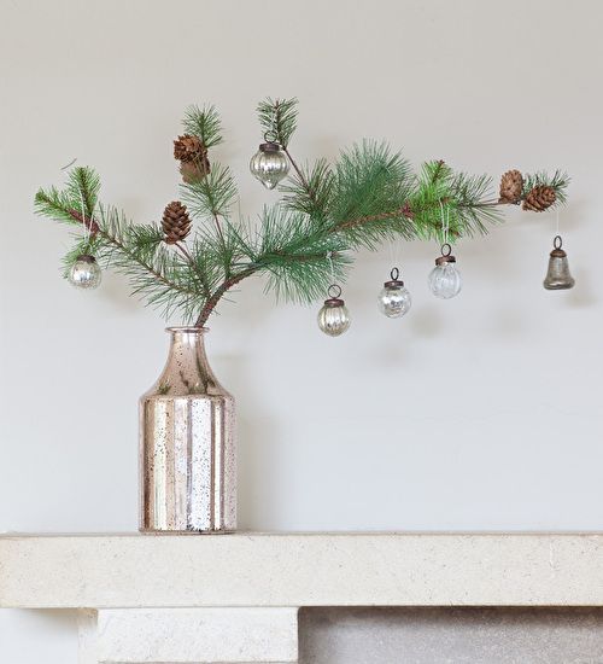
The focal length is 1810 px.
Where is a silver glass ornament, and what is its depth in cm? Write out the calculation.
Location: (558, 268)
Edges: (557, 236), (558, 290)
Size in pixels = sqrt((558 - 557)**2 + (290 - 236)**2) = 54 px
Actual size ~ 5.6 cm
Distance = focal length * actual size / size in pixels = 1810 * 5.6 / 54 = 187.7 cm
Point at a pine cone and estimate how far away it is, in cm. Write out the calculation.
Location: (175, 222)
Edges: (174, 243), (176, 201)
Size in pixels = sqrt((176 - 174)**2 + (243 - 201)**2) = 42 px
Actual size ~ 4.2 cm
Distance = focal length * actual size / size in pixels = 1810 * 4.2 / 42 = 181.0 cm
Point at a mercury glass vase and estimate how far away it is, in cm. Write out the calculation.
Location: (186, 443)
Edges: (186, 327), (188, 530)
Size in pixels = sqrt((188 - 186)**2 + (530 - 327)**2) = 203 px
Actual size ~ 20.0 cm
Distance = focal length * actual size / size in pixels = 1810 * 20.0 / 203 = 178.3 cm
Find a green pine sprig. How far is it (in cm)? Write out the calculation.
Location: (285, 226)
Edges: (75, 244), (567, 186)
Size in pixels = sqrt((567 - 75)**2 + (244 - 186)**2) = 495 px
Actual size ~ 50.9 cm
Distance = focal length * actual size / size in pixels = 1810 * 50.9 / 495 = 186.1 cm
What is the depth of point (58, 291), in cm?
196.2
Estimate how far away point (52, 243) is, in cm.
196.4
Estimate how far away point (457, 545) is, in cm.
175.6
